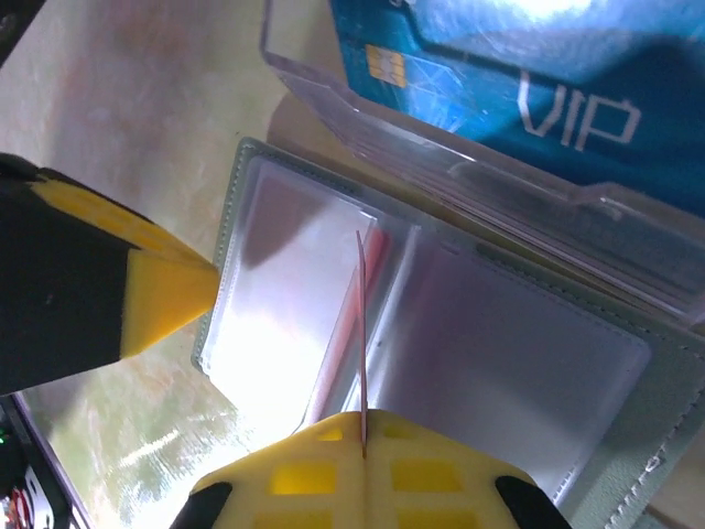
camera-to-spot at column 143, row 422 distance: 9.5 inches
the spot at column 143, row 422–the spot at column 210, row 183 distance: 5.8 inches
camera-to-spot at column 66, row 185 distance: 5.6 inches
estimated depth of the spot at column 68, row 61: 10.7 inches
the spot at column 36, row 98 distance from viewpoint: 12.2 inches
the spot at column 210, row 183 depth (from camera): 7.4 inches
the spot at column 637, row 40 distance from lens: 2.3 inches
